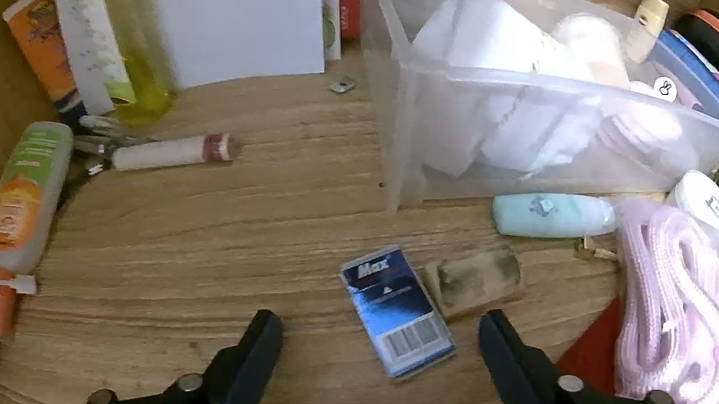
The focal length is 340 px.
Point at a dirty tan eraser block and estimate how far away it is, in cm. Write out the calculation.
Position in the image: (460, 285)
Edges: (467, 256), (481, 306)
Apparent span = √((481 − 467)² + (306 − 256)²) = 52 px
Physical span ≈ 2.1 cm
Depth = focal length × physical span / apparent span = 340 × 2.1 / 52 = 13.7 cm
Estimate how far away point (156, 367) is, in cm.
11.0
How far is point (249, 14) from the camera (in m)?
0.179
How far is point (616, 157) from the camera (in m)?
0.143
